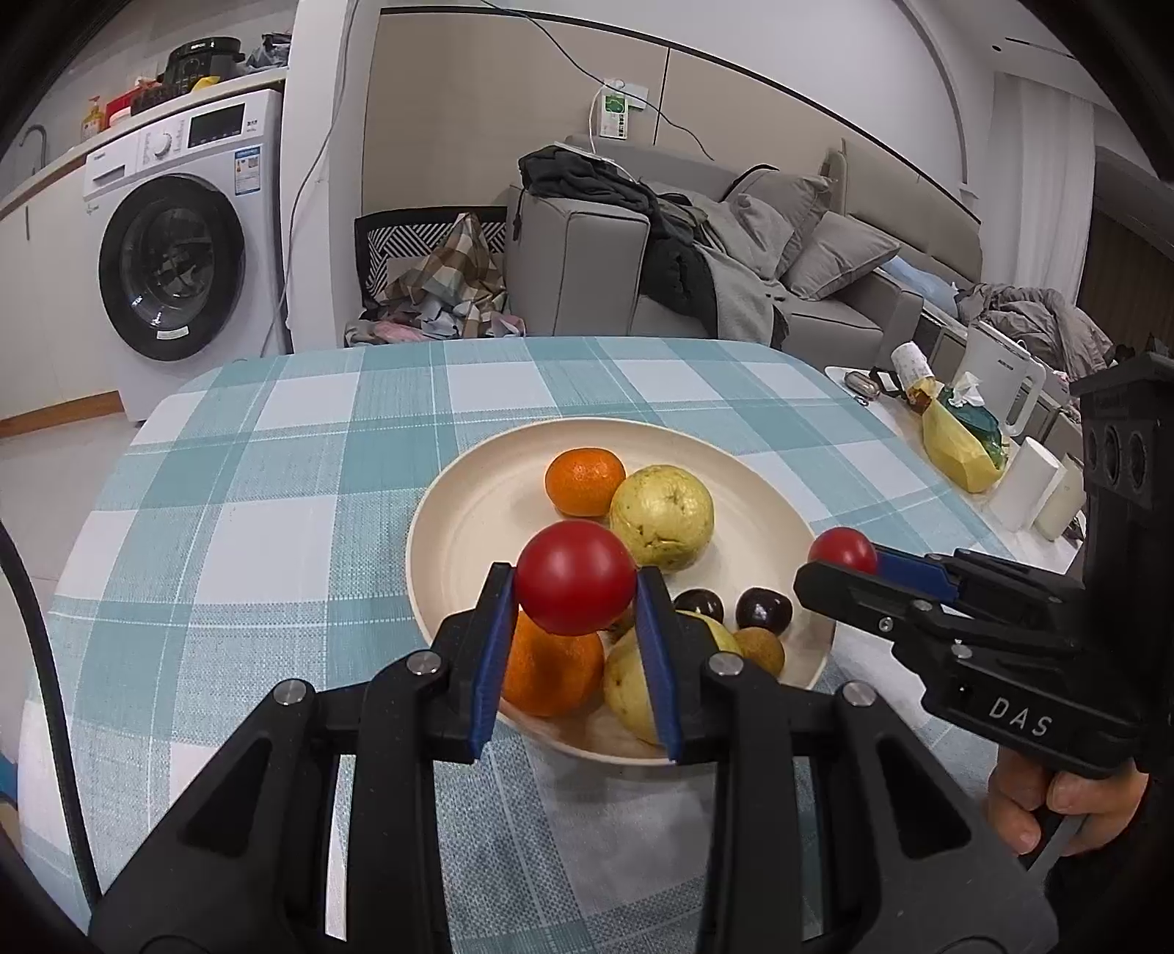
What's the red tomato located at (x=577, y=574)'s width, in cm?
3.0 cm.
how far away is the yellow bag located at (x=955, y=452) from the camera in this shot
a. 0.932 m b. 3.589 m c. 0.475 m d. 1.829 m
c. 0.475 m
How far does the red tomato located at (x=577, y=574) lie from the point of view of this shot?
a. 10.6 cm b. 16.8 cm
a. 10.6 cm
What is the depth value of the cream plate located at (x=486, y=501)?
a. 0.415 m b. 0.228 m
b. 0.228 m
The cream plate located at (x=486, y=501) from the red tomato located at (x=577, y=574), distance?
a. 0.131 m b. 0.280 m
a. 0.131 m
